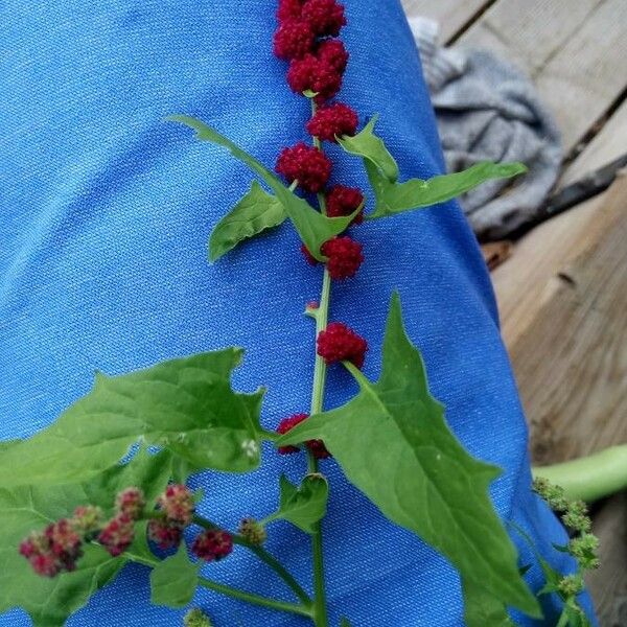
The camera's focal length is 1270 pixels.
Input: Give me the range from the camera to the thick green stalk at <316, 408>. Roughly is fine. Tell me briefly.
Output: Estimated at 34 cm.
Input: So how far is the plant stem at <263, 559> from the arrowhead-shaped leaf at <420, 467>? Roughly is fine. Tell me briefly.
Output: Close to 5 cm.
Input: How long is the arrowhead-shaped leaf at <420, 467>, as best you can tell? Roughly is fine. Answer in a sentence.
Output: I'd say 6 cm.
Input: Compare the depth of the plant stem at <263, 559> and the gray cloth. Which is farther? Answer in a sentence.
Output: The gray cloth is deeper.
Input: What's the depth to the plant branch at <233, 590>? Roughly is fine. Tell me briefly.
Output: 31 cm from the camera.
